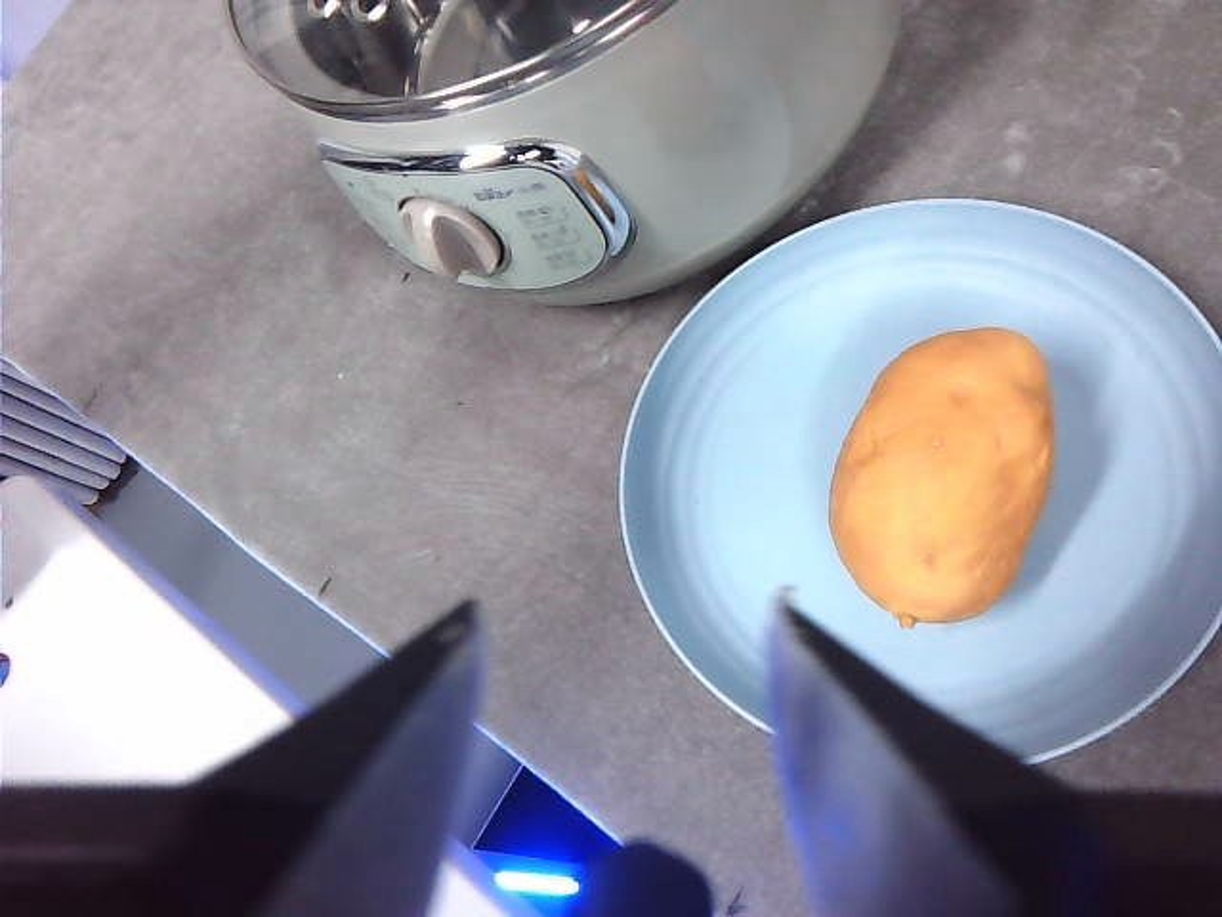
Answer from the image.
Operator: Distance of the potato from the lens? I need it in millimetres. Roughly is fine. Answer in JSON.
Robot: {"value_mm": 244}
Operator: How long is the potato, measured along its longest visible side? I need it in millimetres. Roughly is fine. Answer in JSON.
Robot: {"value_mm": 93}
